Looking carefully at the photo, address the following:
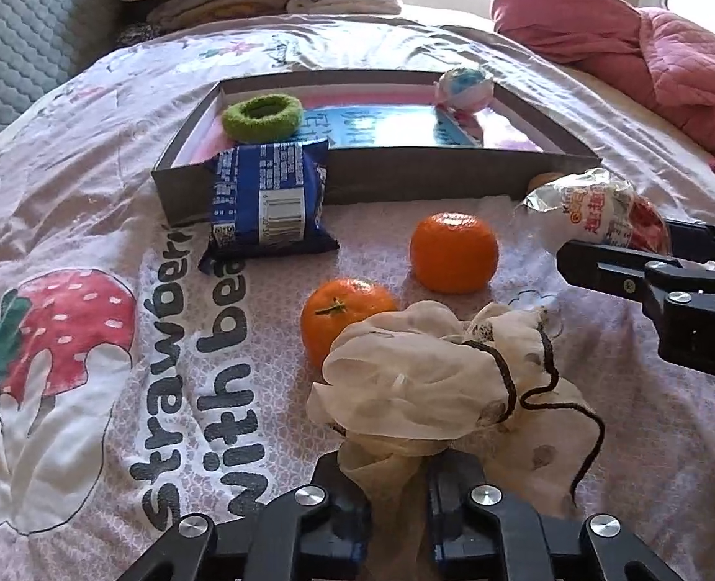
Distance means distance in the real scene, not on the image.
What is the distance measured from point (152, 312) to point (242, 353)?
0.173 ft

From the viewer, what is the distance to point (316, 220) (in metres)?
0.180

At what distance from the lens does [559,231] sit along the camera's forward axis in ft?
0.476

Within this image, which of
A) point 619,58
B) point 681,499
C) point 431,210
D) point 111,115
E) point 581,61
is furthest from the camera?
point 581,61

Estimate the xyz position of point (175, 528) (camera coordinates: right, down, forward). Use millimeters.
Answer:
(-40, 48, 63)

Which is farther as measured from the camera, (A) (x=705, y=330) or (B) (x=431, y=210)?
(B) (x=431, y=210)

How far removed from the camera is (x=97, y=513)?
0.320ft

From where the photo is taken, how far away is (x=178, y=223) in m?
0.212

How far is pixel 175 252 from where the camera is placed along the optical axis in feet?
0.626

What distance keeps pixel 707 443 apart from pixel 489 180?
20.0 centimetres

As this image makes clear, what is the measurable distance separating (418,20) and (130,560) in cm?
125.5

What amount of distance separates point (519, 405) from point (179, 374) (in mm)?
127

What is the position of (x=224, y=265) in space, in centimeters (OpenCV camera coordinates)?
(-6.7, -1.3, 18.4)

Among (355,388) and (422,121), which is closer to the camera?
(355,388)

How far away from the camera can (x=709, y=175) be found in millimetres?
365

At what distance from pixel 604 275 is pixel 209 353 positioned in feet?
0.525

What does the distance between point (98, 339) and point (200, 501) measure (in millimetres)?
92

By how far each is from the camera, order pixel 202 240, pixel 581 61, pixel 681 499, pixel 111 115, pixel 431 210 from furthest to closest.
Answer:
pixel 581 61 > pixel 111 115 > pixel 431 210 > pixel 202 240 > pixel 681 499

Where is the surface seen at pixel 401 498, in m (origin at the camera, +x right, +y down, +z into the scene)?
(0.010, 0.053, 0.087)

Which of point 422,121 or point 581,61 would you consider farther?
point 581,61

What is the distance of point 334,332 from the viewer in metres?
0.135

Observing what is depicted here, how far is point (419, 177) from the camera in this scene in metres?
0.223

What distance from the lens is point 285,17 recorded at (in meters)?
0.759
